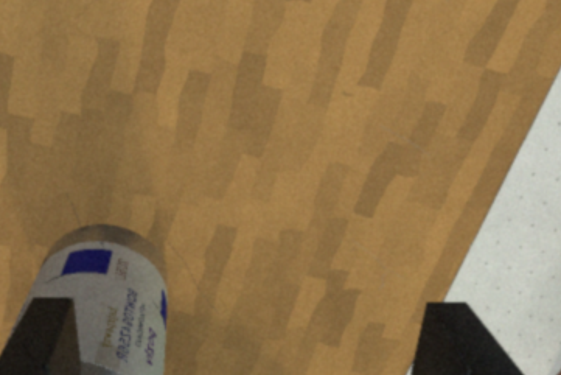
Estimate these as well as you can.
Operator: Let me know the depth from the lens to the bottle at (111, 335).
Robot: Depth: 17.1cm.
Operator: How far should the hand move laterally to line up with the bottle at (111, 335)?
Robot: That's 4.0cm to the left.
